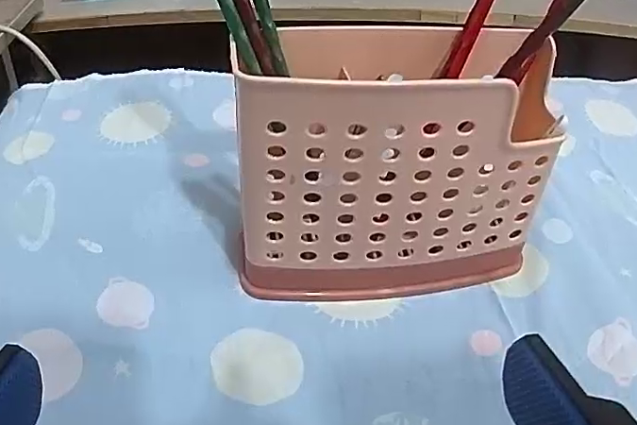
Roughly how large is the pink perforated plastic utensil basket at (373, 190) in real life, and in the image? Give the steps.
True span: about 15.9 cm
Opposite edges: (397, 26), (405, 294)
Span in pixels = sqrt((405 - 397)^2 + (294 - 26)^2) = 268 px
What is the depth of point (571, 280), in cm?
34.3
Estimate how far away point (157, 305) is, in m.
0.34
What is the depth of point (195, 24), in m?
0.67
